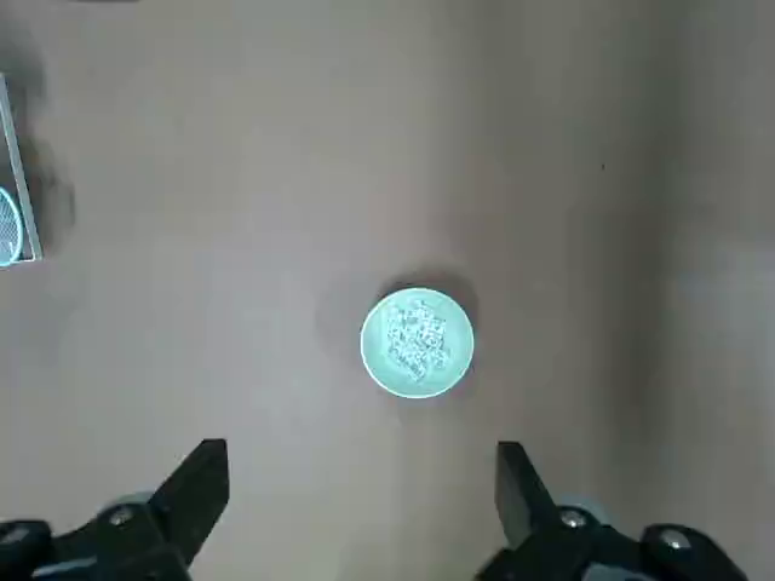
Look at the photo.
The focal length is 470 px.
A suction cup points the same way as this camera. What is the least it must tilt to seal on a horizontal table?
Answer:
Approx. 7 degrees.
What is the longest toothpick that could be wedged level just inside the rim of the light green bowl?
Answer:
Approx. 0.125m.
